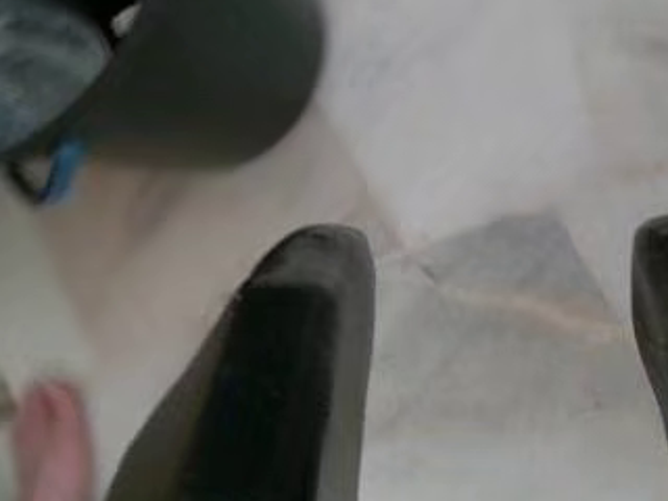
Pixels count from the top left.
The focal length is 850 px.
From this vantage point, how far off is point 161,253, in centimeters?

83.3 centimeters

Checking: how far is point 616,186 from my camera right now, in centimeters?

63.8 centimeters

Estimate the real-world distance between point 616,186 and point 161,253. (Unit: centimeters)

42.6 centimeters

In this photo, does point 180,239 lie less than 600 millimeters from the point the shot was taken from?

nope

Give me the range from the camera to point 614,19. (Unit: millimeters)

641 millimeters

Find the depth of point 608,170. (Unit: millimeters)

641 millimeters

